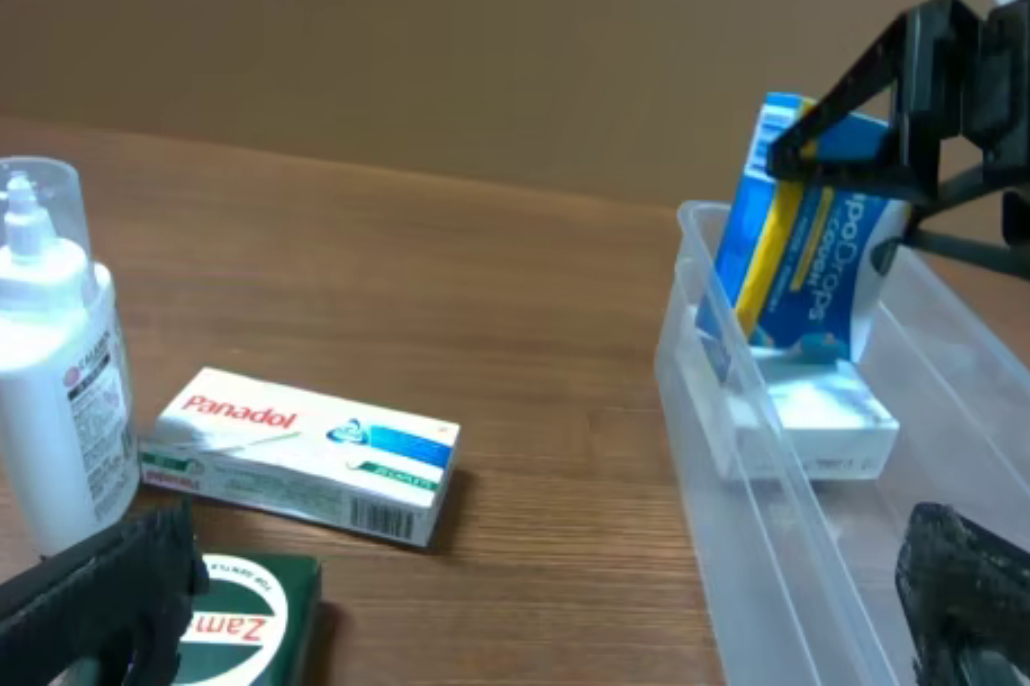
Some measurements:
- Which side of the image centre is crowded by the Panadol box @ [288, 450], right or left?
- Left.
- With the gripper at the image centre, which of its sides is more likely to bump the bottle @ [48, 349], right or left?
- Left.
